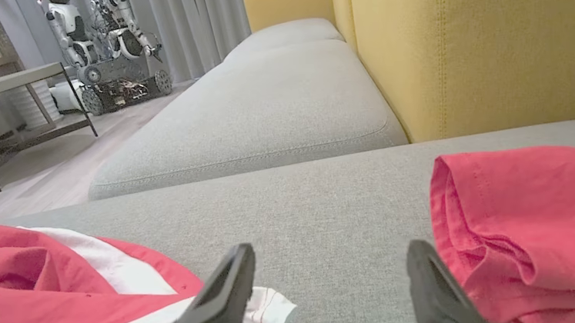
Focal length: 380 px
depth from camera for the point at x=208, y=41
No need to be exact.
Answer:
Close to 380 cm.
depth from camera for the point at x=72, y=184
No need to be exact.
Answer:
Close to 179 cm.
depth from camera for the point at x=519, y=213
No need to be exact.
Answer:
Close to 20 cm.
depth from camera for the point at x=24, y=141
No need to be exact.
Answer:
Close to 235 cm.
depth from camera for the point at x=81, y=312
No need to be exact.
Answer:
Close to 18 cm.
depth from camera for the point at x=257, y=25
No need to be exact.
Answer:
Close to 294 cm.
